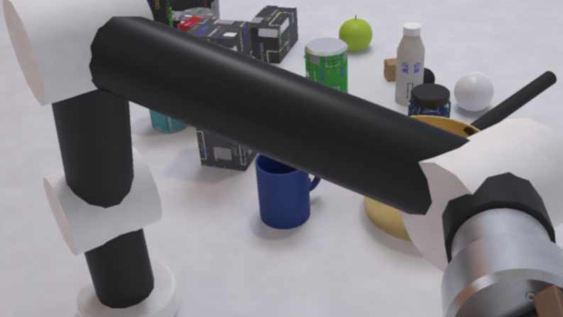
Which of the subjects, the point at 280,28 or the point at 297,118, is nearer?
the point at 297,118

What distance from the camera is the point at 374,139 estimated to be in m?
0.447

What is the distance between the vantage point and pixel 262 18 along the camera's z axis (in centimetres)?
134.1

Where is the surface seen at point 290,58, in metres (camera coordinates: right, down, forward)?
(0.019, -0.206, 1.348)

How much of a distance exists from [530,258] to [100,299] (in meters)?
0.529

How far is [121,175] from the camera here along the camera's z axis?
62.1 centimetres

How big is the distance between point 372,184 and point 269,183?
1.298ft

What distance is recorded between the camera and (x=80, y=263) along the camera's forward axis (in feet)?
2.764

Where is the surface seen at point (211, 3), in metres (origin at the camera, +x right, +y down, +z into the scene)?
(-0.153, -0.341, 1.434)

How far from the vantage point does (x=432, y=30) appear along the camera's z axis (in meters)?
1.429

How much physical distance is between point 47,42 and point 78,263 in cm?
44.4

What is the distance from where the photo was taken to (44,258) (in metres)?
0.856

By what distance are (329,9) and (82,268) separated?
970 mm

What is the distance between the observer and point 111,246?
0.675 m

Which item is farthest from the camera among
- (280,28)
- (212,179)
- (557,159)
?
(280,28)

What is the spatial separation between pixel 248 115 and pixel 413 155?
0.119 meters

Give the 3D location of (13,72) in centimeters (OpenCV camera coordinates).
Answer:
(-56.3, -18.1, 137.2)

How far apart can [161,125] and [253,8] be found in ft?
2.024

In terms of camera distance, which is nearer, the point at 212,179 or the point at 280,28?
the point at 212,179

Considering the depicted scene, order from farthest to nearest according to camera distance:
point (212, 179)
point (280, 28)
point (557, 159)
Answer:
point (280, 28), point (212, 179), point (557, 159)

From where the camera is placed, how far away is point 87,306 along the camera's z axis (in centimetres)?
72.7

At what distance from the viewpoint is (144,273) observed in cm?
72.0

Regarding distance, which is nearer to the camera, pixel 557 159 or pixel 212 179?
pixel 557 159
